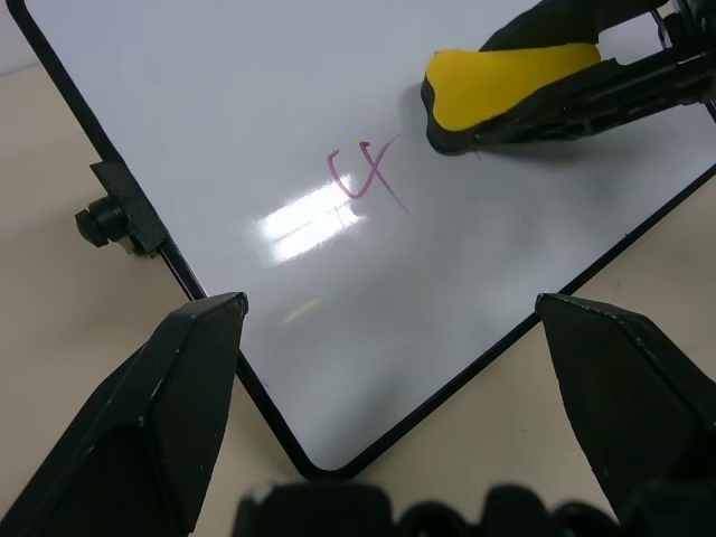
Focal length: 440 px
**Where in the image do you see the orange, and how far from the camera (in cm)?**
I don't see the orange anywhere in the frame.

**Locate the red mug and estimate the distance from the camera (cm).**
I don't see the red mug anywhere in the frame.

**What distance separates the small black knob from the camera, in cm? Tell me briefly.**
Looks like 13 cm.

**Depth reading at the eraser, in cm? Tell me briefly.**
Its depth is about 16 cm.

